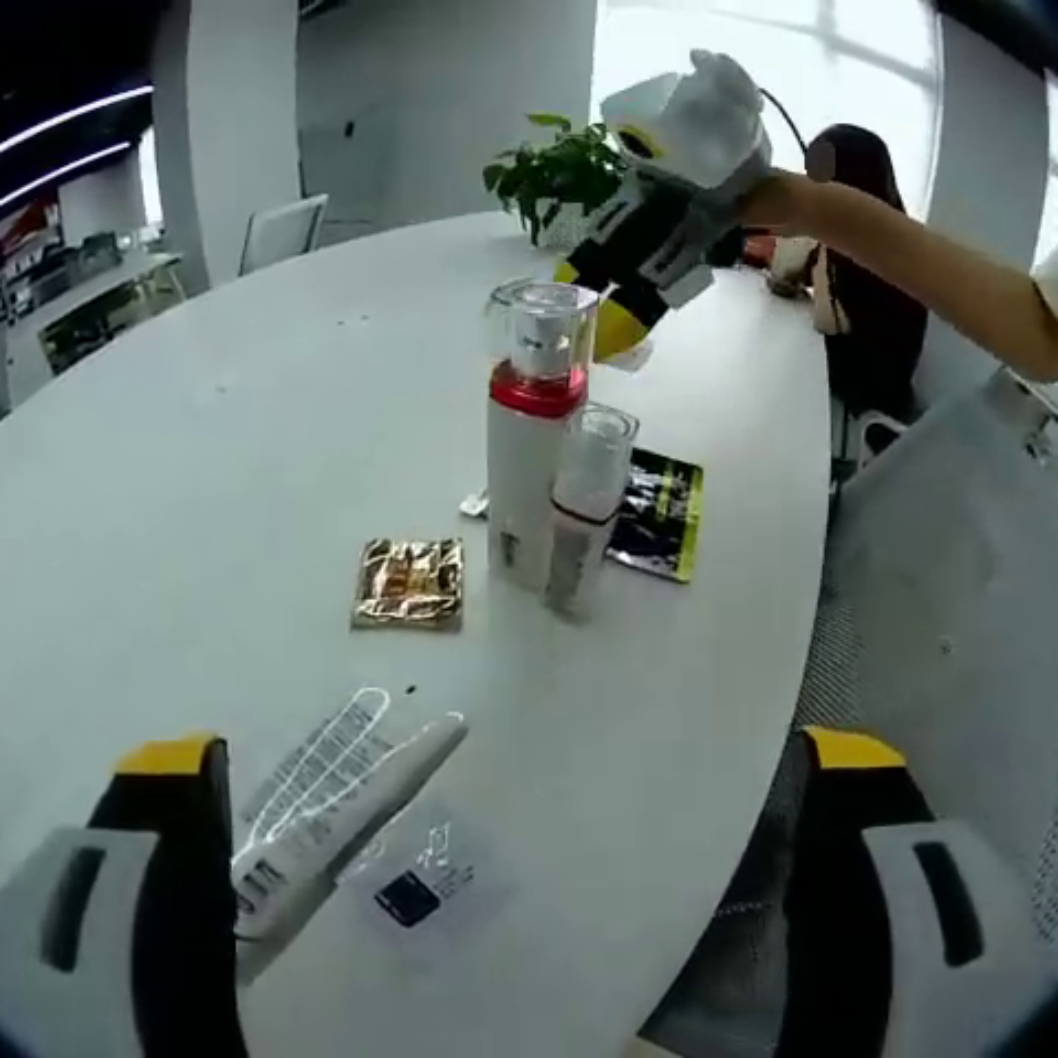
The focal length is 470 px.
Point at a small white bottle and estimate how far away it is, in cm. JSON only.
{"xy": [596, 457], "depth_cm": 18.0}
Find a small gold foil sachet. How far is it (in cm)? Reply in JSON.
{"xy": [408, 578], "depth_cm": 27.4}
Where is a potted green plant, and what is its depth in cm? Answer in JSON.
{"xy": [556, 181], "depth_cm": 76.1}
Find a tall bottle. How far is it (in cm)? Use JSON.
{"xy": [547, 318], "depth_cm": 16.7}
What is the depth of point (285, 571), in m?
0.28
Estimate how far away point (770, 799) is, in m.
0.18
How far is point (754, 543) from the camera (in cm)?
30.6
